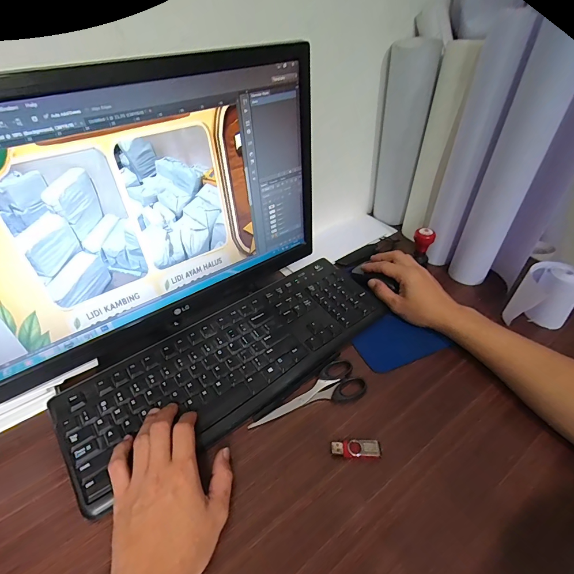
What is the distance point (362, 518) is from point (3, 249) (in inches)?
16.07

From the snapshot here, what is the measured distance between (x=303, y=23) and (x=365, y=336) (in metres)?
0.567

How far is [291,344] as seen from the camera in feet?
1.508

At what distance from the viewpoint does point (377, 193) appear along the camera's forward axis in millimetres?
717

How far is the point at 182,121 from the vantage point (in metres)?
0.322

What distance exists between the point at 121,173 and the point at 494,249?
21.87 inches

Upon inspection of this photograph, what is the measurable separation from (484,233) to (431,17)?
0.348 meters

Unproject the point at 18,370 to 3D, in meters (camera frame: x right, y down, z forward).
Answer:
(-0.271, 0.085, 0.339)

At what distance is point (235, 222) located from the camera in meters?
0.414

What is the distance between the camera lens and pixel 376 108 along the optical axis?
0.609 metres

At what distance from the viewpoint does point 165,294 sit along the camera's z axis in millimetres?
401

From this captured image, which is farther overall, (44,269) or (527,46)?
(527,46)

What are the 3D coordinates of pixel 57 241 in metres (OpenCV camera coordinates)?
(-0.210, -0.041, 0.307)

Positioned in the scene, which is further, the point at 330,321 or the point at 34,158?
the point at 330,321

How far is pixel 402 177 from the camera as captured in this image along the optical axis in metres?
0.654

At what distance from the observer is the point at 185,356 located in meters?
0.436

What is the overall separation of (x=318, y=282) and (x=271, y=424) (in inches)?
9.19

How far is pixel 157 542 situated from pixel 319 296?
35.2cm

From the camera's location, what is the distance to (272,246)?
47.2 cm

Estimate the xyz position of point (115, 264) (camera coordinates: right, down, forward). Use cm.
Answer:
(-17.9, -2.3, 34.9)

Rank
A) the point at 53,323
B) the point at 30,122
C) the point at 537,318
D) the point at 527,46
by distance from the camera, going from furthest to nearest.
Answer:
the point at 537,318 → the point at 527,46 → the point at 53,323 → the point at 30,122

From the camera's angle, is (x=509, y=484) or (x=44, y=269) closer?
(x=44, y=269)

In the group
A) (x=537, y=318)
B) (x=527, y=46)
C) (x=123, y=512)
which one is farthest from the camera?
(x=537, y=318)
